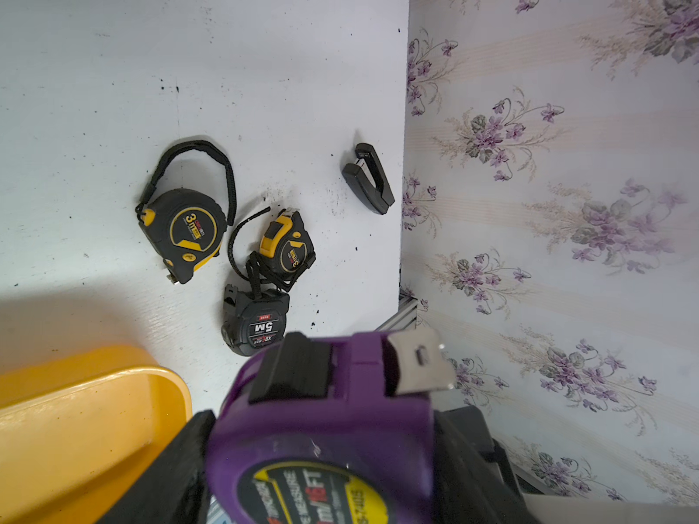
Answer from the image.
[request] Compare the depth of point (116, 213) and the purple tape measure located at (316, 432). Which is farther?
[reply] point (116, 213)
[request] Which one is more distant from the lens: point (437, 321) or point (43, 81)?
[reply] point (437, 321)
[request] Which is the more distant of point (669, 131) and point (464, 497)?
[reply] point (669, 131)
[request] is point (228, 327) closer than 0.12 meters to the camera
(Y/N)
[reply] N
